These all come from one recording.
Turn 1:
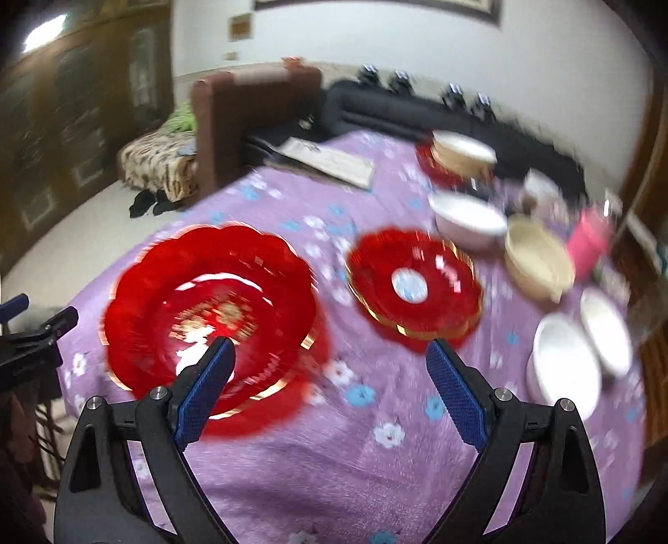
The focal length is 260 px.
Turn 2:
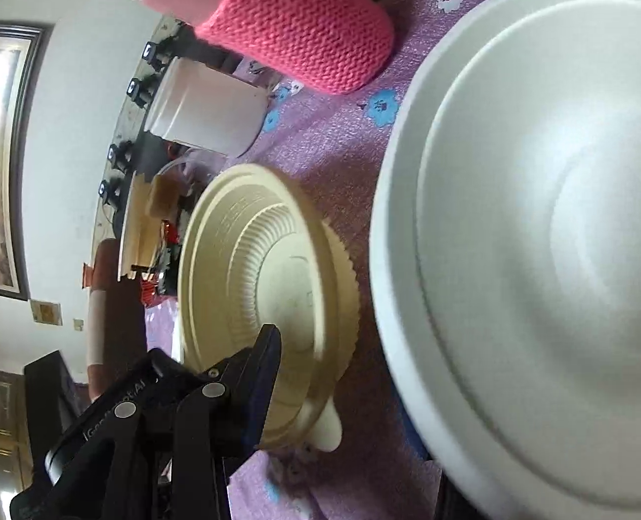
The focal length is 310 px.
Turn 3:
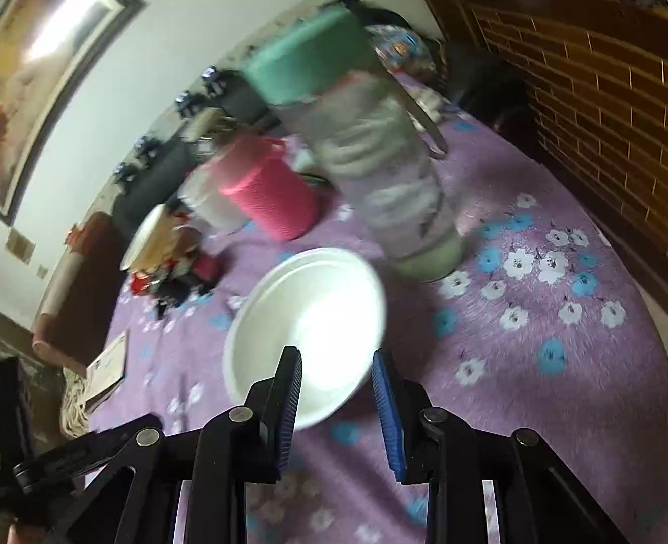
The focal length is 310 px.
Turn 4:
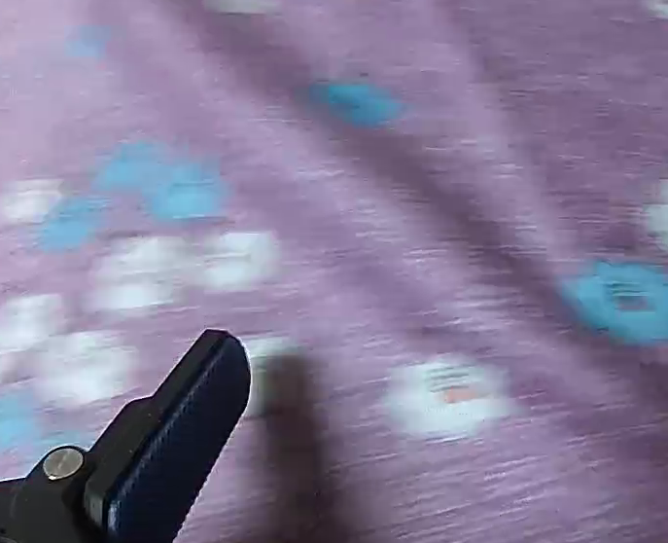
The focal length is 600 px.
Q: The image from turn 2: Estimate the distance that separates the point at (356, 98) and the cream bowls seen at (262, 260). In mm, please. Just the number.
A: 115
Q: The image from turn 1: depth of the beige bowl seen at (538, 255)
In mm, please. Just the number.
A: 322
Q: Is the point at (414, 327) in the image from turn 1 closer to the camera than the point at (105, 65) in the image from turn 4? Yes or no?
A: no
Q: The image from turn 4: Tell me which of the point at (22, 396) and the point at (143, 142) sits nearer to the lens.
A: point at (22, 396)
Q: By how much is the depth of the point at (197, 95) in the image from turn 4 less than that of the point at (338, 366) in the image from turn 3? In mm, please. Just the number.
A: 62
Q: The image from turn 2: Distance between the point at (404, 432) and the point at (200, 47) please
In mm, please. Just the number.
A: 1266
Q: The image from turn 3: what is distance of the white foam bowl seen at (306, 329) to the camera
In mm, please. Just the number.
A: 272
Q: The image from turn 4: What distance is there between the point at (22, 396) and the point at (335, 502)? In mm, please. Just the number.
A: 89
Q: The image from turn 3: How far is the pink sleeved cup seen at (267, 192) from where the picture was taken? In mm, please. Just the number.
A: 316
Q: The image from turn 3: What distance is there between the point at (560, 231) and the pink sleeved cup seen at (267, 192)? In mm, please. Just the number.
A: 277
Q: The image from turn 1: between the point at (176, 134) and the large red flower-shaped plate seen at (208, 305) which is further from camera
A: point at (176, 134)
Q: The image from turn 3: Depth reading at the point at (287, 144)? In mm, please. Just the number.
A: 548
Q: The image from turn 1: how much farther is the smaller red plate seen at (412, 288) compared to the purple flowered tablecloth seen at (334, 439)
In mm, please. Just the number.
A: 119
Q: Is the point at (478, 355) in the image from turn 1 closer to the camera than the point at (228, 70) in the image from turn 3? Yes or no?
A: yes
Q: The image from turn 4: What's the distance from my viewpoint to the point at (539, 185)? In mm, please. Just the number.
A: 128
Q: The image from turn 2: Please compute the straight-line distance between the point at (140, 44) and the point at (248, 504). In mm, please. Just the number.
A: 1548
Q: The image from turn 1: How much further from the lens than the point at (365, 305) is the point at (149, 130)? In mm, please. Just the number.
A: 1855
